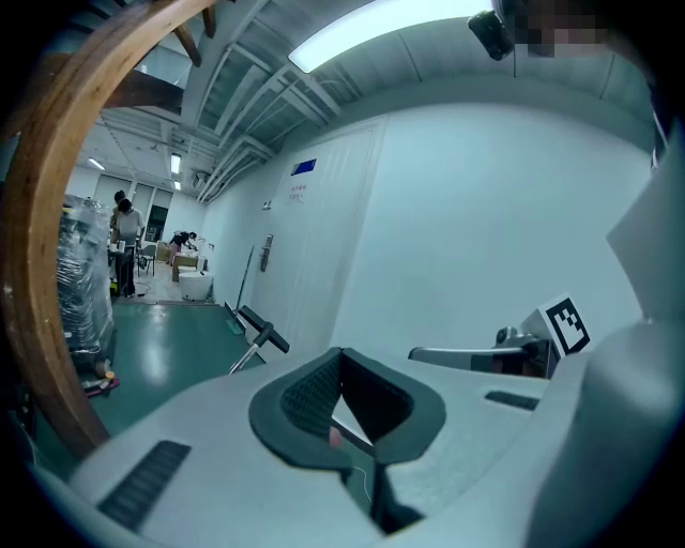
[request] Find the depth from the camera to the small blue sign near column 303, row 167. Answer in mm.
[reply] Around 1288 mm
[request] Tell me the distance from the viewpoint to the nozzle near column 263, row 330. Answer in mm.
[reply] Around 571 mm
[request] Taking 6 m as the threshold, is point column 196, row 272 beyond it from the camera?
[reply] No
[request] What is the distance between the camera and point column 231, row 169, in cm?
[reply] Around 244.2 cm
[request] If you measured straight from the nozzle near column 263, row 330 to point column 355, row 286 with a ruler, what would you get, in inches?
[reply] Around 20.2 in
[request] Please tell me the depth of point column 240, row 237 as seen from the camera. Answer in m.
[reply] Around 2.010 m
